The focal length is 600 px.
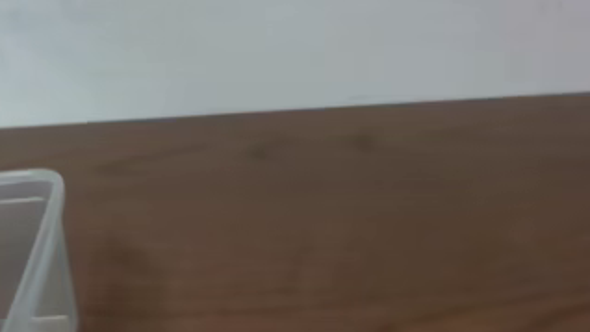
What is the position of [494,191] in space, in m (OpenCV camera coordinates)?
(0.149, 0.021, 0.487)

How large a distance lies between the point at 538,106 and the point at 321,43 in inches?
8.59

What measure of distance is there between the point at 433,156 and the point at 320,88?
140 mm

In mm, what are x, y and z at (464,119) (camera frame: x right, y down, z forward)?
(156, -42, 601)

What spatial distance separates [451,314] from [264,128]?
0.291 metres

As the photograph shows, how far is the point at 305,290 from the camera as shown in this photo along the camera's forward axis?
0.383 m

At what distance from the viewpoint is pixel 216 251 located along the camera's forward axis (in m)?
0.420

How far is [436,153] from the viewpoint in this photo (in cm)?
54.5

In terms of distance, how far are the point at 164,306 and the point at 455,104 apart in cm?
38.6

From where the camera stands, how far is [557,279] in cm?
39.3

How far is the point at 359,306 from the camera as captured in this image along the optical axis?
0.369 metres

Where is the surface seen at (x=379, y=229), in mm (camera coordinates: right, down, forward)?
(58, 46, 442)

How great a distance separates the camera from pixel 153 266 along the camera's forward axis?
405 mm

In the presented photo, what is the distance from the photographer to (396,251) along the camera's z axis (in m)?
0.419

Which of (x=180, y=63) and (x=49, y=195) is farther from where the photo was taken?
(x=180, y=63)

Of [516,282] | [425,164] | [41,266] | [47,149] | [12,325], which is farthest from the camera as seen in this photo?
[47,149]

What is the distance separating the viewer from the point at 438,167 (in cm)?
52.2

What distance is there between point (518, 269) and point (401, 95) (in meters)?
0.267

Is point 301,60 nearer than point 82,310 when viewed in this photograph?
No

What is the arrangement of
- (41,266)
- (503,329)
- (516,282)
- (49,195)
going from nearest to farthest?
(41,266)
(49,195)
(503,329)
(516,282)

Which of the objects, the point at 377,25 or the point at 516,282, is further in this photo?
the point at 377,25

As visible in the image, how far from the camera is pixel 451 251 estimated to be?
41.9 cm

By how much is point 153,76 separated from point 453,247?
0.335m
